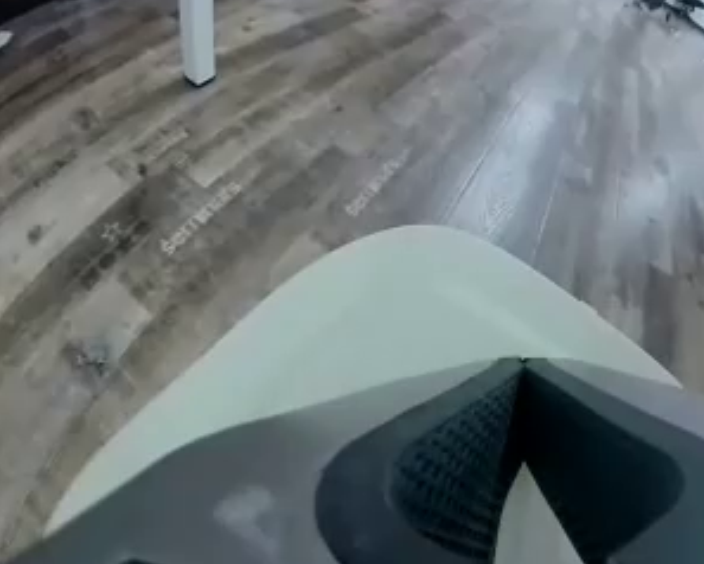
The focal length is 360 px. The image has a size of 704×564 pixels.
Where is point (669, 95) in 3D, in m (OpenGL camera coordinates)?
(1.675, 0.982, -1.235)

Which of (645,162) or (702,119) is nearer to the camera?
(645,162)

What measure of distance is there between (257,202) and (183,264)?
0.16 m

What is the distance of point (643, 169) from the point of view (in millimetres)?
866

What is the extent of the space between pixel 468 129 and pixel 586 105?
2.029ft

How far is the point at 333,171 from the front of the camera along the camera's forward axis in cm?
72.1

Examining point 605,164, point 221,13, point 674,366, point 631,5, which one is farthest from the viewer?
point 631,5

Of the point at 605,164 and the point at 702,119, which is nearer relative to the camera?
the point at 605,164

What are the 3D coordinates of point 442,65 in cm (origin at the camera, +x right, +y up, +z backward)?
(23.6, 66.9, -96.5)

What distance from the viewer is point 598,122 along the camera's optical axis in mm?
954

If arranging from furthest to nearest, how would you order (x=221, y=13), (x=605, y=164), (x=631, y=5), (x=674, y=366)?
1. (x=631, y=5)
2. (x=221, y=13)
3. (x=605, y=164)
4. (x=674, y=366)

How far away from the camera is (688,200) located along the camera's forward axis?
823 millimetres

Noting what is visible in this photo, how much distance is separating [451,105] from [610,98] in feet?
2.77

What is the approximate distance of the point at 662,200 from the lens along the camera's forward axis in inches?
31.73

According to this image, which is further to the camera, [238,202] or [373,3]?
[373,3]

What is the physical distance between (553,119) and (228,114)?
0.92 meters

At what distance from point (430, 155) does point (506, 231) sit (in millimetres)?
249

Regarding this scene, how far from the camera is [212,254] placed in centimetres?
62.1

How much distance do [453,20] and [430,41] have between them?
0.928 ft

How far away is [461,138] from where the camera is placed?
31.86 inches

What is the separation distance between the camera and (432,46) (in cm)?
100.9

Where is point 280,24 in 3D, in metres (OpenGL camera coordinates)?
(-0.269, 0.721, -0.945)

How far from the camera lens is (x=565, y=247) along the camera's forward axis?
691 millimetres
